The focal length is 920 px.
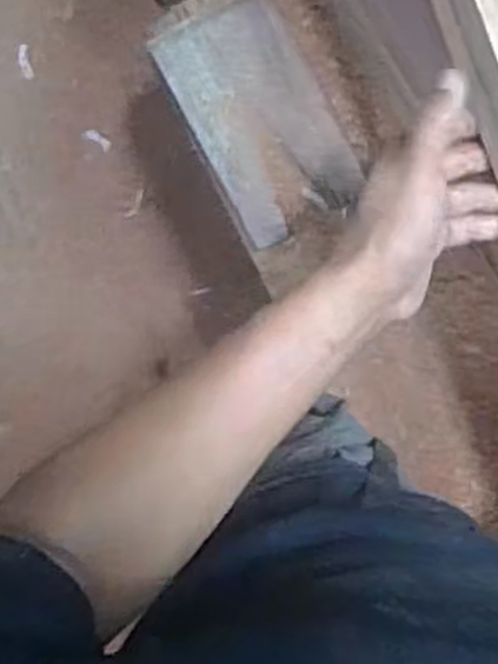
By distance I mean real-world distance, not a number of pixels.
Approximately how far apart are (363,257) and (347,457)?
200 millimetres

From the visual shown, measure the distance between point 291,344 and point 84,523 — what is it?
143mm

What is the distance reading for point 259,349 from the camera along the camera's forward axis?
488 millimetres

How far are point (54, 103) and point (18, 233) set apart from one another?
0.213 m

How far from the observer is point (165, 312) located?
1.374m

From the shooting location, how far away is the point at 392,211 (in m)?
0.499

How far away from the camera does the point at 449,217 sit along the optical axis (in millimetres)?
566

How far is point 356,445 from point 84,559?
0.291 metres

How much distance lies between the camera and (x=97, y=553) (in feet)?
1.475

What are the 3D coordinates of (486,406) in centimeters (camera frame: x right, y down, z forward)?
(21.9, 6.9, 85.3)

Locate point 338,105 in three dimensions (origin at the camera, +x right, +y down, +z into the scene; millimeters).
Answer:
(79, -202, 816)

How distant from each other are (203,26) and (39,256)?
0.727 metres

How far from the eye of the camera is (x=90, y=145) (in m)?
1.410

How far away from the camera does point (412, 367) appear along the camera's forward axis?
2.784 ft

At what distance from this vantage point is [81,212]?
56.30 inches

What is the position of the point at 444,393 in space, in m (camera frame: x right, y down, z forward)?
(0.178, 0.057, 0.845)

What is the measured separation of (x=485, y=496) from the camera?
0.856 m
